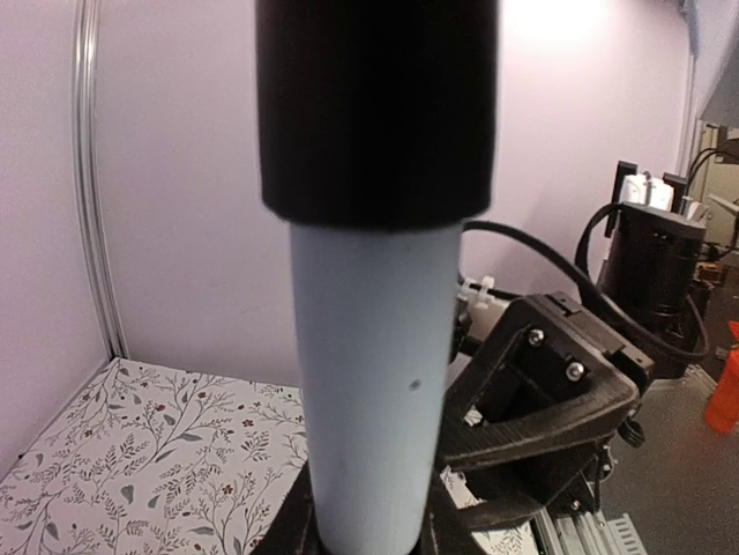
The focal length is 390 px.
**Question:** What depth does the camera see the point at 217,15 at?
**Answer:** 47.4 cm

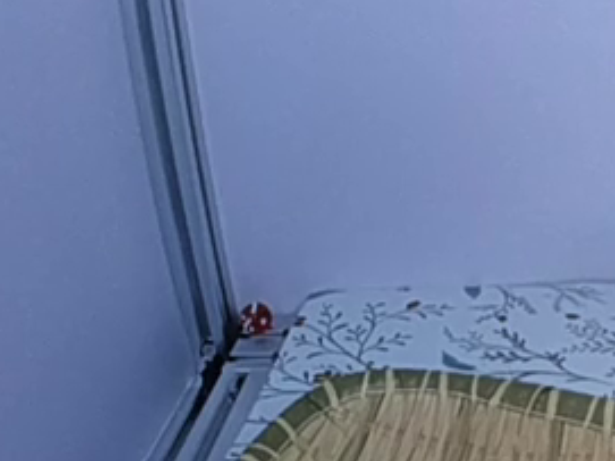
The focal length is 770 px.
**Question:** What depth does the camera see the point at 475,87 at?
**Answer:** 46.5 cm

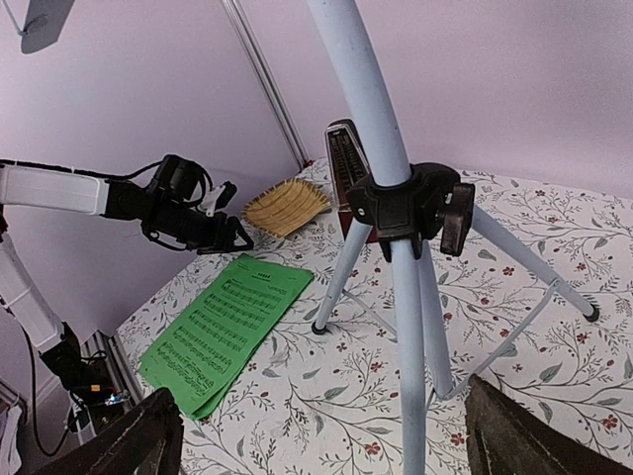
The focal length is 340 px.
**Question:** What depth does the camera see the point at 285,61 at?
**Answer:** 77.8 cm

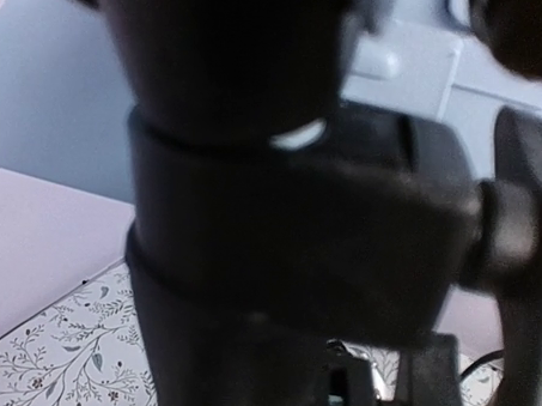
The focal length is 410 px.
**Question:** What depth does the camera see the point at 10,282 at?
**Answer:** 48.6 cm

